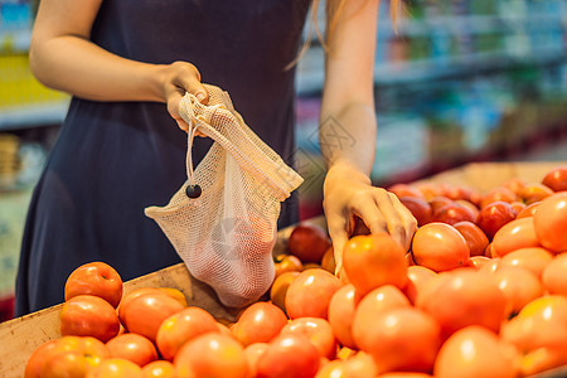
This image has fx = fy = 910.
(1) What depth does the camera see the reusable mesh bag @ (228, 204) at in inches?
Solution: In camera coordinates, the reusable mesh bag @ (228, 204) has a depth of 37.5 in.
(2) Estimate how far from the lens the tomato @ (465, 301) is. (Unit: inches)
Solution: Looking through the camera, the tomato @ (465, 301) is about 29.4 in away.
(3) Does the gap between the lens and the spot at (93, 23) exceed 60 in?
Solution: No.
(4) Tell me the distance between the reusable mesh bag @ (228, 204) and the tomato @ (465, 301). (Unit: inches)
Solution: The vector from the reusable mesh bag @ (228, 204) to the tomato @ (465, 301) has a length of 11.9 in.
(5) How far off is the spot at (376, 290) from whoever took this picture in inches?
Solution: As far as I can tell, the spot at (376, 290) is 31.7 in from the camera.
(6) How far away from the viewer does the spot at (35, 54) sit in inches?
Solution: The z-distance from the camera to the spot at (35, 54) is 44.6 in.
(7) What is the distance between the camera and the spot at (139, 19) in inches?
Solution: Seen from the camera, the spot at (139, 19) lies at a depth of 44.5 in.
